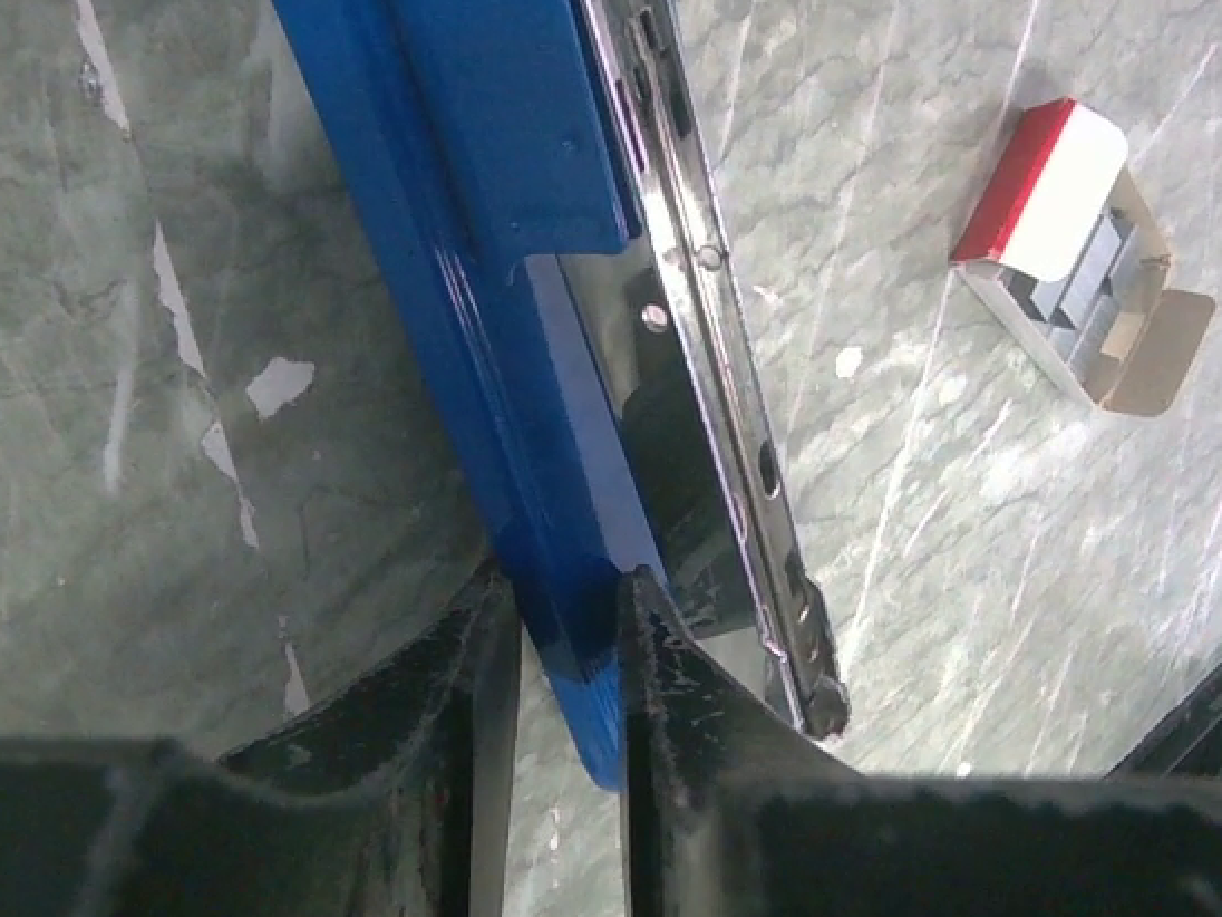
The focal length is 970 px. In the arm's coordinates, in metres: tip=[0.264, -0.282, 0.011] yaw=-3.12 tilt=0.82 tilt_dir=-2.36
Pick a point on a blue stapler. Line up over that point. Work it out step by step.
Blue stapler: at (485, 39)
Going straight down, the gripper lands at: (571, 583)
Offset right in the image ≈ -0.023 m
Offset up in the image ≈ 0.076 m
Image right, in the arm's axes = (cos(yaw), sin(yaw)) = (cos(-3.12), sin(-3.12)) = (-1.000, -0.022)
Image up, in the arm's axes = (-sin(yaw), cos(yaw)) = (0.022, -1.000)
Move = offset right × image right + offset up × image up = -0.023 × (-1.000, -0.022) + 0.076 × (0.022, -1.000) = (0.025, -0.075) m
New position = tip + move = (0.264, -0.282) + (0.025, -0.075) = (0.289, -0.357) m
Distance to move = √(0.025² + (-0.075)²) = 0.079 m
Lined up before moving (within 0.02 m)? 0.079 ≥ 0.02, so no
